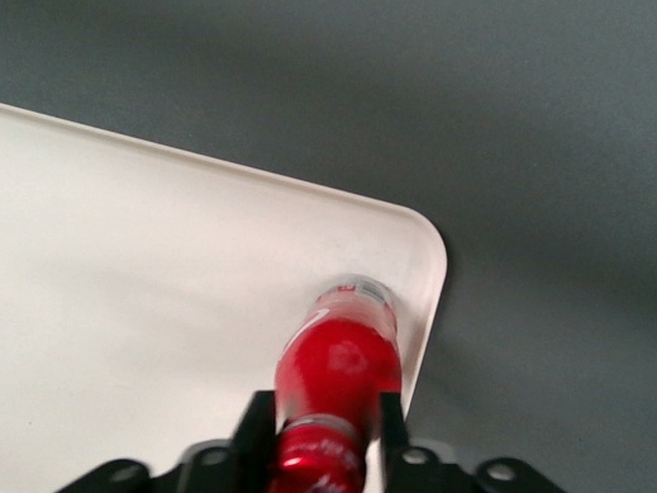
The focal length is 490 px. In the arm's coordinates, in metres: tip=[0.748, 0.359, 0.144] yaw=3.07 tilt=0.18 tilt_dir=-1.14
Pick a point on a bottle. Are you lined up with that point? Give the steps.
Bottle: pixel (333, 373)
Going straight down, the gripper lands at: (319, 419)
Offset right in the picture ≈ 0.006 m
Offset up in the picture ≈ 0.014 m
Picture right, in the arm's axes = (cos(yaw), sin(yaw)) = (cos(3.07), sin(3.07)) = (-0.997, 0.072)
Picture up, in the arm's axes = (-sin(yaw), cos(yaw)) = (-0.072, -0.997)
Move = offset right · picture right + offset up · picture up = 0.006 · (-0.997, 0.072) + 0.014 · (-0.072, -0.997) = (-0.007, -0.014) m
New position = tip + move = (0.748, 0.359) + (-0.007, -0.014) = (0.741, 0.345) m
Length of the move = √((-0.007)² + (-0.014)²) = 0.016 m
Lined up (within 0.02 m)? 0.016 < 0.02, so yes
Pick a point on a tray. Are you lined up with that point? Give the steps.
Tray: pixel (93, 314)
Going straight down, the gripper lands at: (319, 419)
Offset right in the picture ≈ -0.173 m
Offset up in the picture ≈ 0.020 m
Picture right, in the arm's axes = (cos(yaw), sin(yaw)) = (cos(3.07), sin(3.07)) = (-0.997, 0.072)
Picture up, in the arm's axes = (-sin(yaw), cos(yaw)) = (-0.072, -0.997)
Move = offset right · picture right + offset up · picture up = -0.173 · (-0.997, 0.072) + 0.020 · (-0.072, -0.997) = (0.171, -0.032) m
New position = tip + move = (0.748, 0.359) + (0.171, -0.032) = (0.919, 0.327) m
Length of the move = √(0.171² + (-0.032)²) = 0.174 m
Lined up (within 0.02 m)? 0.174 ≥ 0.02, so no
